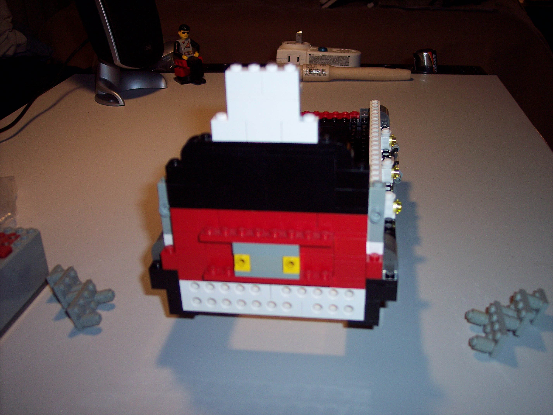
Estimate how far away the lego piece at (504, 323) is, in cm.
33.9
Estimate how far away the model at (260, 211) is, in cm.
40.8
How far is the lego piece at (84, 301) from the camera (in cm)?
37.4
